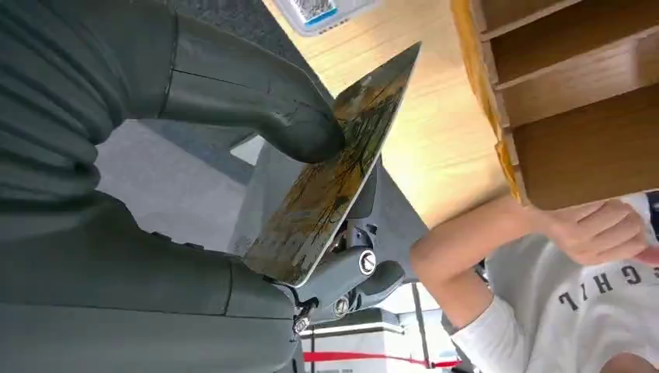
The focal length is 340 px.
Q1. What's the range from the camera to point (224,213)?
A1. about 212.2 cm

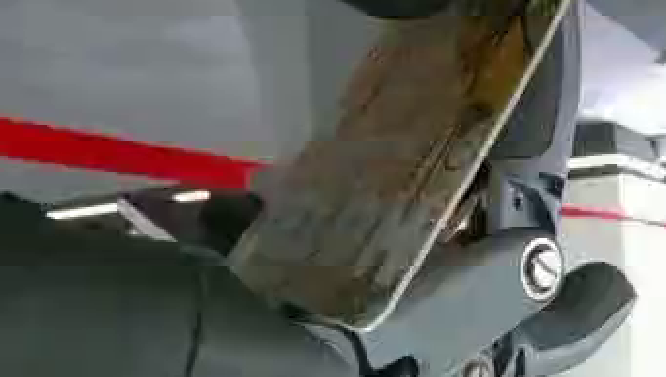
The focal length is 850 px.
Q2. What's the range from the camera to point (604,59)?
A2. about 358.5 cm

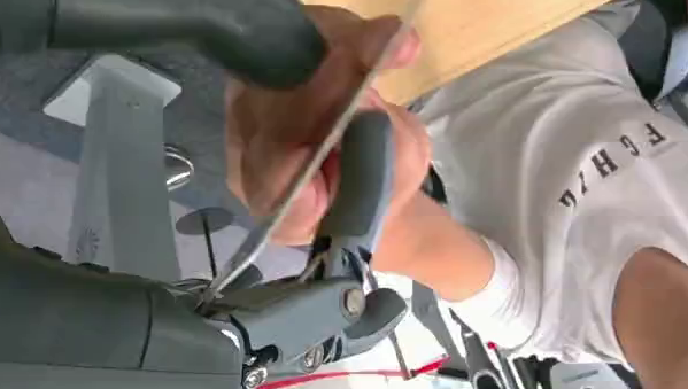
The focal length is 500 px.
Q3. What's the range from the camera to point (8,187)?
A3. about 164.7 cm

